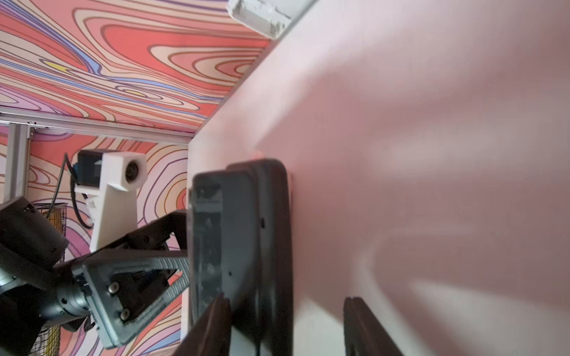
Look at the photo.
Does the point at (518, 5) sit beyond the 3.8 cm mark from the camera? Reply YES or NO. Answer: YES
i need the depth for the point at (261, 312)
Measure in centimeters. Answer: 8.2
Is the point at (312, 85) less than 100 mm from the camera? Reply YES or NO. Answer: NO
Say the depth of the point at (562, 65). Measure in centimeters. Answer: 5.9
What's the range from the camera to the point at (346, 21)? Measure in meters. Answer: 0.133
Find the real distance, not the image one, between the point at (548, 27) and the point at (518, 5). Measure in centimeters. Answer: 1.1
